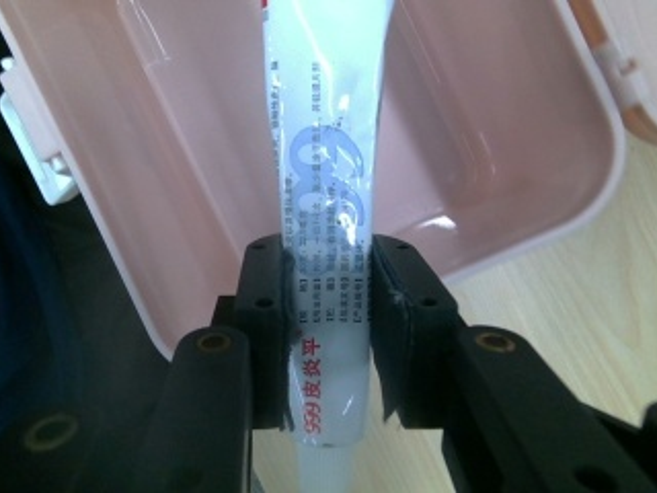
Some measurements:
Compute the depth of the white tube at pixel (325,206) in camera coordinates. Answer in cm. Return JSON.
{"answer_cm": 9.2}
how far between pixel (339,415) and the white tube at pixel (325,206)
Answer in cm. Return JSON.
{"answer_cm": 5.0}
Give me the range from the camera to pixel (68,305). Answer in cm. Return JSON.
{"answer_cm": 32.2}
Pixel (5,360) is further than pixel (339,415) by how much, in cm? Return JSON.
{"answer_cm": 19.1}
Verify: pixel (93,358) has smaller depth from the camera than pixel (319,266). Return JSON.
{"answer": false}
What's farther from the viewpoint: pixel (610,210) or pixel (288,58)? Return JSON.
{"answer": "pixel (610,210)"}
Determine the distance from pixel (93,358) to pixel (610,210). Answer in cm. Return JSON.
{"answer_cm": 36.2}
